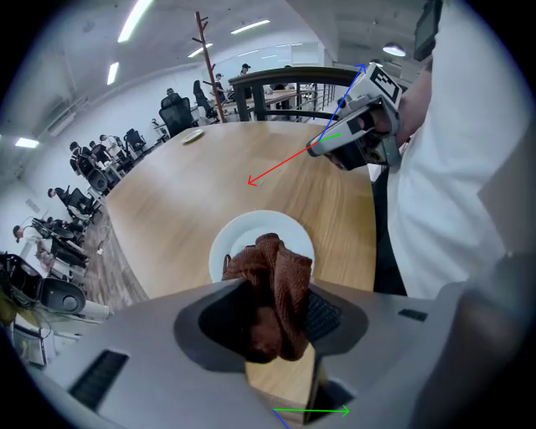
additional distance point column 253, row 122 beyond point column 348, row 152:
16.8 in.
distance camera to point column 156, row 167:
18.0 in.
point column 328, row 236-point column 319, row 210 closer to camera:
Point column 328, row 236.
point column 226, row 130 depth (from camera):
22.5 in.
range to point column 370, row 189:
9.4 in.
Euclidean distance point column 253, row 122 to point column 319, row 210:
25.3 in.
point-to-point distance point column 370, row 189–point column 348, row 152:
5.3 in.
